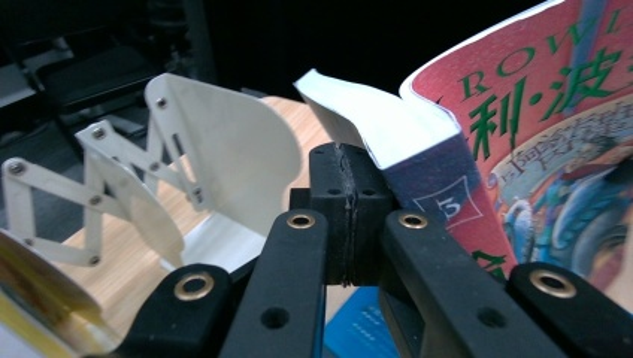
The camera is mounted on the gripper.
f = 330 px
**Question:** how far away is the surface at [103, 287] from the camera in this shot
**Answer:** About 0.313 metres

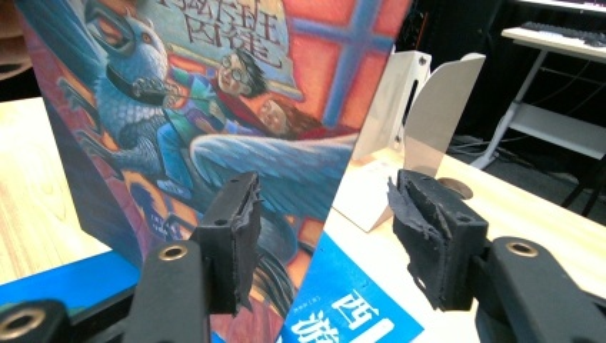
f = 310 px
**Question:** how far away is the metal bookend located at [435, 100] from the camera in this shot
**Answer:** About 0.275 metres

